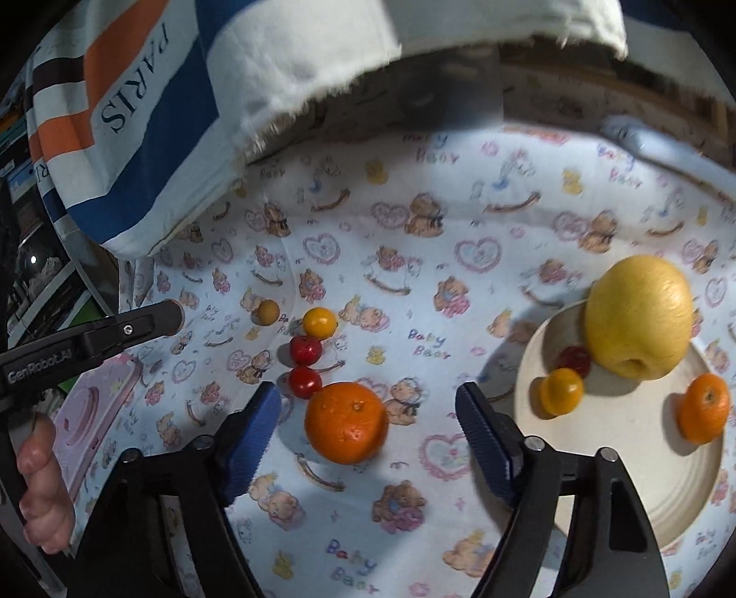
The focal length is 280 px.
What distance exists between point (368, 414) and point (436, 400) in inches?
2.22

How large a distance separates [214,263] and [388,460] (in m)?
0.288

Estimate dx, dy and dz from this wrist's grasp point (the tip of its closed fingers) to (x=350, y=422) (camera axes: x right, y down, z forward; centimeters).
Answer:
(-1.0, 2.3, 1.2)

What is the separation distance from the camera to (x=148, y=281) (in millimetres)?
374

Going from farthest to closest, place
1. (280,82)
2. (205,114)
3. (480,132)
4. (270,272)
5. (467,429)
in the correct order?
(270,272), (480,132), (205,114), (467,429), (280,82)

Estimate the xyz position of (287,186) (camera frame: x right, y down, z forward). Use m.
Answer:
(-0.066, -0.101, 0.206)

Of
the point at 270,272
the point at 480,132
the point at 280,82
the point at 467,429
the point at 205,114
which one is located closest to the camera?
the point at 280,82

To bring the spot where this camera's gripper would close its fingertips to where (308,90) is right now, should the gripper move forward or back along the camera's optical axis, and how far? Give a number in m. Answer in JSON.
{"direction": "back", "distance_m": 0.058}

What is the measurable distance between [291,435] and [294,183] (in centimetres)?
19.1

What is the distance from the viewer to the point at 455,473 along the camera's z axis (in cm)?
14.0

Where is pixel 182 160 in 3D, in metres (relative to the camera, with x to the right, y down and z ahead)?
(-0.135, -0.109, 0.152)

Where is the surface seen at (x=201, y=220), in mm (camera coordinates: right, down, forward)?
(-189, -102, 269)

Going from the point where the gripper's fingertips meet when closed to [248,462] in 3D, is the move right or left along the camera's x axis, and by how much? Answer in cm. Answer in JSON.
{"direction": "left", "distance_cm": 3.9}

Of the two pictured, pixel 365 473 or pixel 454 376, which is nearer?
pixel 365 473

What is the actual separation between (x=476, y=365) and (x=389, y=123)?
224 mm

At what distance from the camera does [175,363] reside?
0.852ft

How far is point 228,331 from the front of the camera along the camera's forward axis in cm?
28.1

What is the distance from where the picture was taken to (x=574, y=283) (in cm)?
18.1

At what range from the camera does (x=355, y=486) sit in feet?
0.481

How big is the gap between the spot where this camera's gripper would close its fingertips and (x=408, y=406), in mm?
65

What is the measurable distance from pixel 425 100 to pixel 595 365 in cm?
22.1

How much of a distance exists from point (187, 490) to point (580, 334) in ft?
0.784

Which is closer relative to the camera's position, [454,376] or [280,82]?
[280,82]

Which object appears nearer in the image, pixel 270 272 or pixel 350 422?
pixel 350 422

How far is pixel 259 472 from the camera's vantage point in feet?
0.529

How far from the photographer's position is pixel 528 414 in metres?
0.143

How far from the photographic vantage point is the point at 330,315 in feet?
0.773
